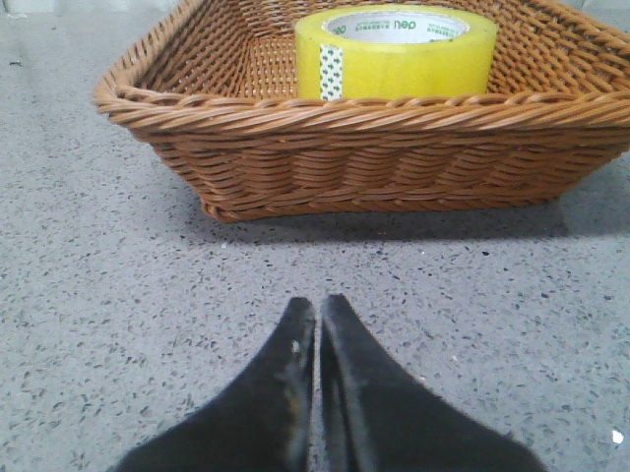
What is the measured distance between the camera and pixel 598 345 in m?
0.170

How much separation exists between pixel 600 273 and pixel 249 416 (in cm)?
18.6

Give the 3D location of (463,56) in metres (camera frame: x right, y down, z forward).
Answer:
(0.073, -0.079, 0.242)

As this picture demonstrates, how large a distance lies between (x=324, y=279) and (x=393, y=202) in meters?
0.054

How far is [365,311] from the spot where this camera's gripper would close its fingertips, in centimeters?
7.2

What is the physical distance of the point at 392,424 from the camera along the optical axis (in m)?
0.061

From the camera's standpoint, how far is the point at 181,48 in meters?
0.267

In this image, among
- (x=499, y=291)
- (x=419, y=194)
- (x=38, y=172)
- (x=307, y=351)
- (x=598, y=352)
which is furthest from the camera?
(x=38, y=172)

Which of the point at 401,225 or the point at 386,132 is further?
the point at 401,225

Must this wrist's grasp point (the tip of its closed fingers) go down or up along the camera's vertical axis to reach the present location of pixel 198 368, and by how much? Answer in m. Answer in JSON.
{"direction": "down", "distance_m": 0.018}

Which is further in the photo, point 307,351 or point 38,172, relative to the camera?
point 38,172

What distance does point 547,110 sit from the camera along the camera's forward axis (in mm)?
172

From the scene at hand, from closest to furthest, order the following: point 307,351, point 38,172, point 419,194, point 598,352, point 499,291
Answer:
point 307,351 → point 598,352 → point 499,291 → point 419,194 → point 38,172

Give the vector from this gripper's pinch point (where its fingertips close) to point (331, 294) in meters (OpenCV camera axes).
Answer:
(0.007, -0.002, 0.077)

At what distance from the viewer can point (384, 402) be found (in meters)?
0.068

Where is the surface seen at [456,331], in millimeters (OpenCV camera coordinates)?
(51, 42, 176)

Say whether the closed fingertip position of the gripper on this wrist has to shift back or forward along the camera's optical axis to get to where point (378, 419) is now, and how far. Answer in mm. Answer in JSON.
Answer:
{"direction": "back", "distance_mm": 54}

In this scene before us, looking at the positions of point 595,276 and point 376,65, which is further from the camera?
point 376,65

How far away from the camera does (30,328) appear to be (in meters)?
0.180

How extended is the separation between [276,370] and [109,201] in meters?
0.203

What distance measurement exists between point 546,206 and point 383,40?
149 mm

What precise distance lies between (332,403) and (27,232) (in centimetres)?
20.0

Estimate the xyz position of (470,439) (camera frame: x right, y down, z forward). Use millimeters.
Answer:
(18, 26, 57)

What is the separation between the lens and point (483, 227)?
0.748 ft

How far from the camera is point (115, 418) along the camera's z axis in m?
0.150

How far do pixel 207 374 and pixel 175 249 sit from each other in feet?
0.236

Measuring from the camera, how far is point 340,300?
110mm
